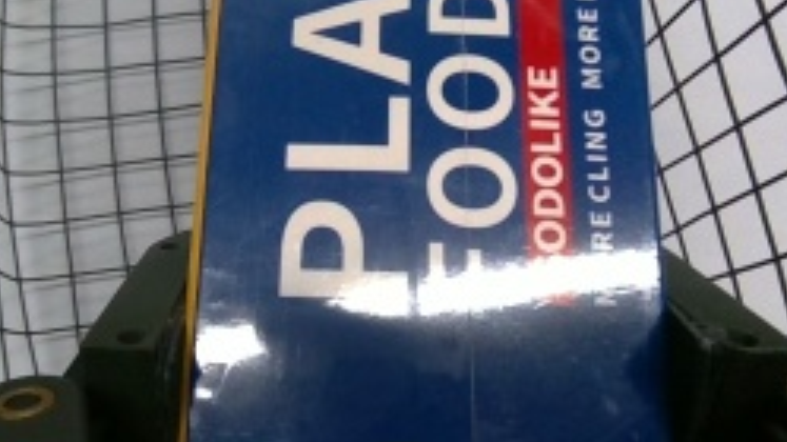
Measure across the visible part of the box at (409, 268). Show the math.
Physical size ≈ 5.1 cm
Edges: (194, 268), (658, 268)
Size in pixels = 658 - 194 = 464 px
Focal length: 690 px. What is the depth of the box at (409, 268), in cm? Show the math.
Depth = focal length · physical size / size in pixels = 690 · 5.1 / 464 = 7.6 cm
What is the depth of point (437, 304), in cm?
7.5
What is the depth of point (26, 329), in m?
0.176
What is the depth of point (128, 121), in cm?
18.7
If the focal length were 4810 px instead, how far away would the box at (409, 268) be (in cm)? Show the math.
Depth = focal length · physical size / size in pixels = 4810 · 5.1 / 464 = 52.9 cm
